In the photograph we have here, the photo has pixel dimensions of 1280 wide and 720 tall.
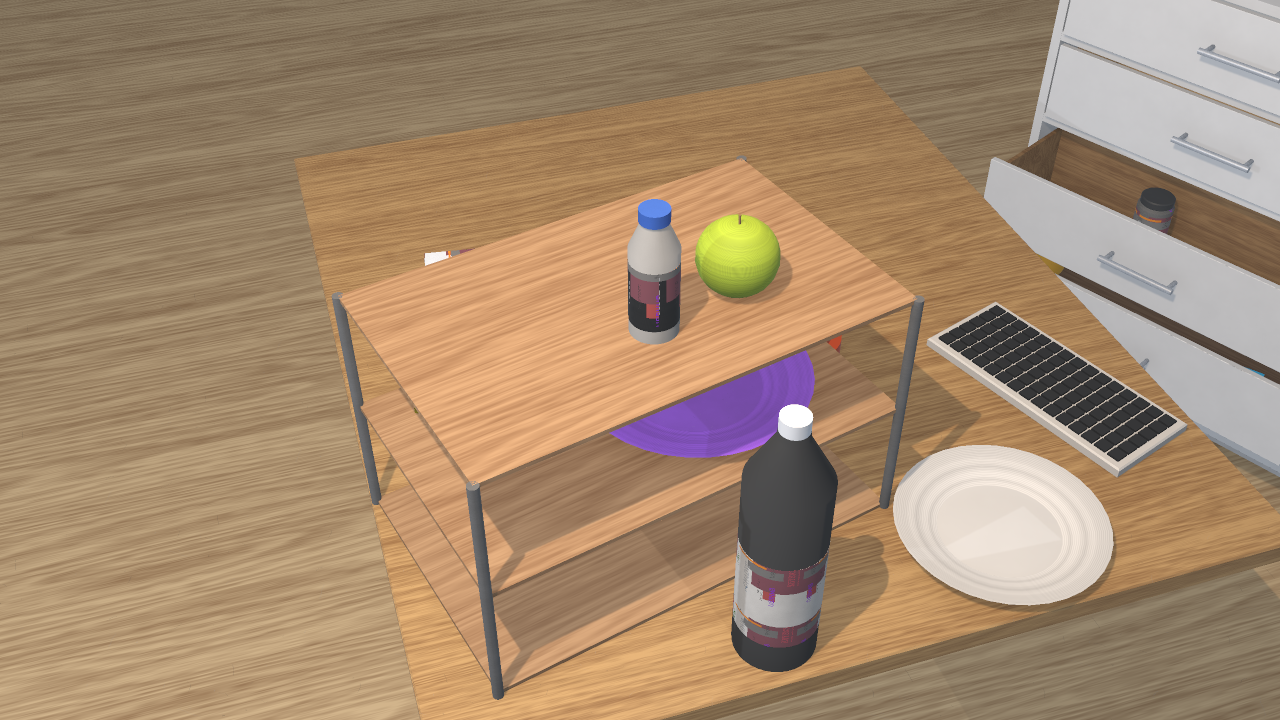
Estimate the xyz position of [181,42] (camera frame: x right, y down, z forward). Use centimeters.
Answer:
(-134.8, -93.4, 386.9)

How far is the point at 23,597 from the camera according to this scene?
2.29 meters

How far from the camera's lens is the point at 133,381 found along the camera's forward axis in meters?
2.72

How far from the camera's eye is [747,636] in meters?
1.31

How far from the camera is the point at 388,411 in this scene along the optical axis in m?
1.40

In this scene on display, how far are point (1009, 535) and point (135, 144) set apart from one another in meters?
2.73

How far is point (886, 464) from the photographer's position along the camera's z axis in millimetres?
1450

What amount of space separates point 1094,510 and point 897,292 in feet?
1.23

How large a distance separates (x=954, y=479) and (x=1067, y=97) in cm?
120.2

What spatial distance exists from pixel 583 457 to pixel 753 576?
0.717 feet

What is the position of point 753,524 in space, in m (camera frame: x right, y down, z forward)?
(0.104, 0.151, 1.204)

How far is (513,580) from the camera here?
4.002 ft

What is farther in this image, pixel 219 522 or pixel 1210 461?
pixel 219 522

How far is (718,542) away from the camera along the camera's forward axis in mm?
1447

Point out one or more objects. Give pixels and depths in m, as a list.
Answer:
- bottle (783, 546): 1.200 m
- plate (1003, 525): 1.467 m

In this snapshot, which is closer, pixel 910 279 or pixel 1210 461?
pixel 1210 461

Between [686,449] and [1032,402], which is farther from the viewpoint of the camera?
[1032,402]

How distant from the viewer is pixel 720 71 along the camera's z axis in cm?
372.4
